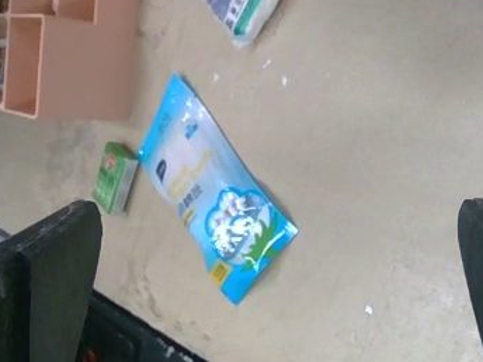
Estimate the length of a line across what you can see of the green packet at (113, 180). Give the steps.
True size ≈ 6.4 cm
Opposite edges: (105, 212), (124, 145)
Size in the image = √((124 − 105)² + (212 − 145)²) = 70 px
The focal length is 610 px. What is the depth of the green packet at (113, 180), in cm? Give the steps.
Distance from the camera = focal length × true size / size in the image = 610 × 6.4 / 70 = 55.8 cm
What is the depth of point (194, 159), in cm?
47.8
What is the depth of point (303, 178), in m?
0.422
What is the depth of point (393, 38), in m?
0.373
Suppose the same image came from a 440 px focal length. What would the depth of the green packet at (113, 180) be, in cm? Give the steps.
Distance from the camera = focal length × true size / size in the image = 440 × 6.4 / 70 = 40.2 cm
